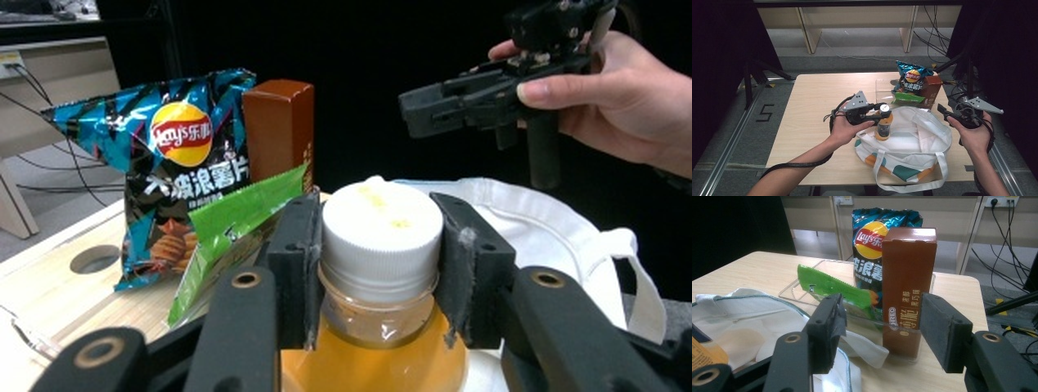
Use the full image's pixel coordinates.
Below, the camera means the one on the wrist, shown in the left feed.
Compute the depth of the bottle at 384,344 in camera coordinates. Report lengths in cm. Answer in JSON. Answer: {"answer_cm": 7.8}
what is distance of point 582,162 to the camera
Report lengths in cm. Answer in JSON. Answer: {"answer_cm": 90.3}
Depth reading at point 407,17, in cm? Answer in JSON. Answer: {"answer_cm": 94.3}
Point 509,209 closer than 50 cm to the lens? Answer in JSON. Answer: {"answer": true}
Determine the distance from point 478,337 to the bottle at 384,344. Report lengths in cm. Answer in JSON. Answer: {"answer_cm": 2.0}
